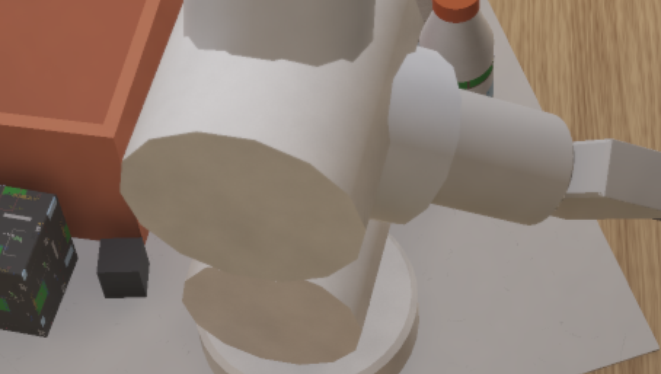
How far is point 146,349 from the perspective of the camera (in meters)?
1.106

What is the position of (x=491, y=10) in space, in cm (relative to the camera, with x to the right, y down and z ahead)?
(11.7, -12.8, 125.1)

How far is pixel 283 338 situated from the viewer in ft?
3.321

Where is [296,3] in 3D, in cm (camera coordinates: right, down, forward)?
(-1.4, -7.4, 69.3)

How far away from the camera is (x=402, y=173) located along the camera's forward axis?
748mm

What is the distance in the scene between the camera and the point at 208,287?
984mm

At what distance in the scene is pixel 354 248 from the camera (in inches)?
28.64

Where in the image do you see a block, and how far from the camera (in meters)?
(123, 268), 1.106 meters

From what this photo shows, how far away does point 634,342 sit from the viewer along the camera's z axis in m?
1.083

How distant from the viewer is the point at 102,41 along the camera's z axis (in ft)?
4.119

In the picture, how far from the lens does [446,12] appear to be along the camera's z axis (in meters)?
1.060
